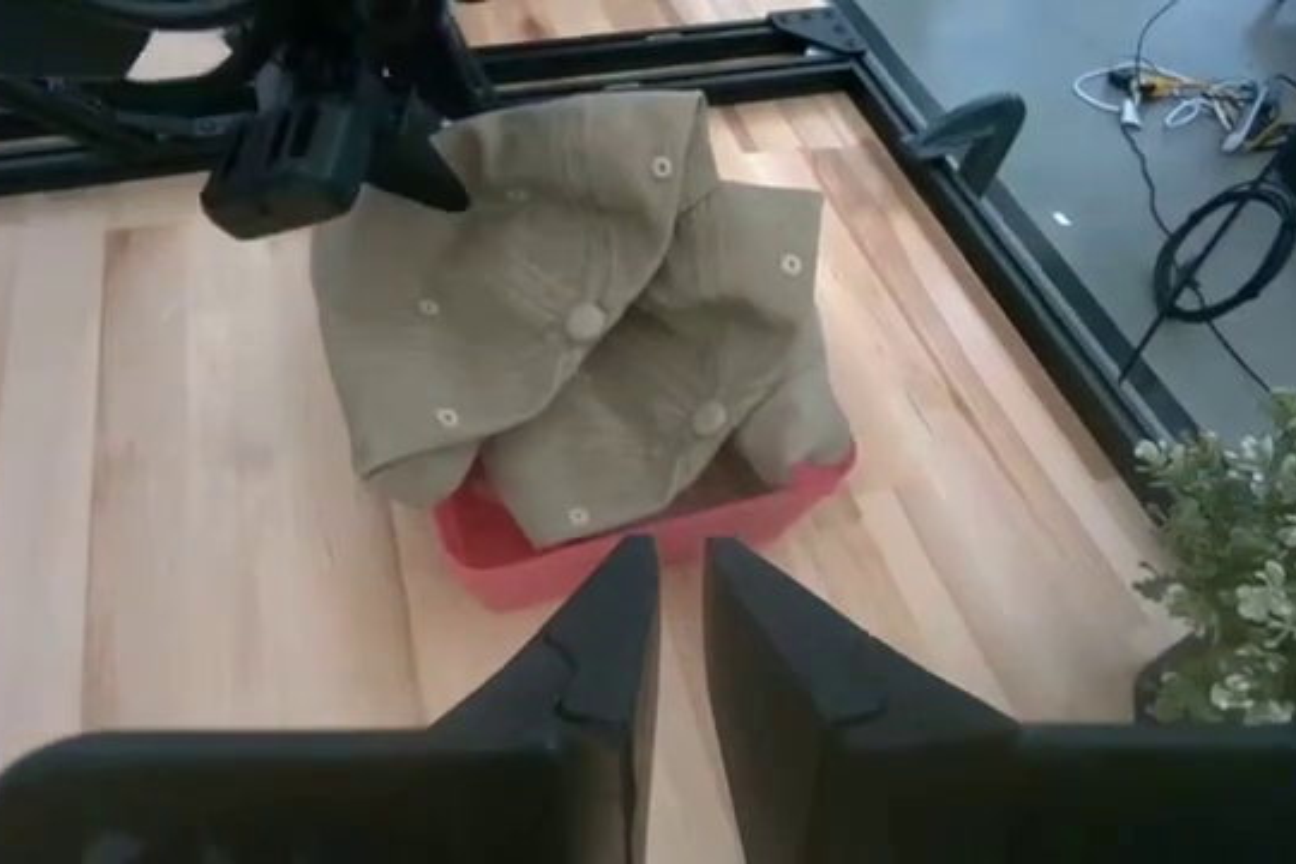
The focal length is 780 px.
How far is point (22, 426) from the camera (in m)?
0.396
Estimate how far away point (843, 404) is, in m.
0.444
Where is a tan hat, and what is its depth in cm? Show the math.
Pixel: (471, 298)
Endpoints: (340, 399), (682, 94)
Span in the image = sqrt((682 - 340)^2 + (399 - 94)^2) = 458 px
Real span ≈ 18.1 cm
Distance from the camera = focal length * real span / span in the image = 780 * 18.1 / 458 = 30.8 cm
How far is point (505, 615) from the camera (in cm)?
36.2
